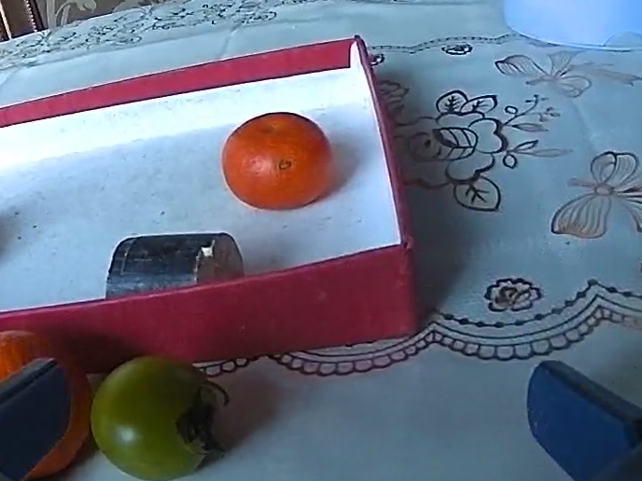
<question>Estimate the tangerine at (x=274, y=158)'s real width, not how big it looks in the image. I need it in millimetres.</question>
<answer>45 millimetres</answer>
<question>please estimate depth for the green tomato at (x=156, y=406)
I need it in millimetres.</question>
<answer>166 millimetres</answer>
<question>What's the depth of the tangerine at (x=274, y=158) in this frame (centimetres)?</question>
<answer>27.0 centimetres</answer>
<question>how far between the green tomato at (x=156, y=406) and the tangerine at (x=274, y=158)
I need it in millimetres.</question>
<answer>127 millimetres</answer>
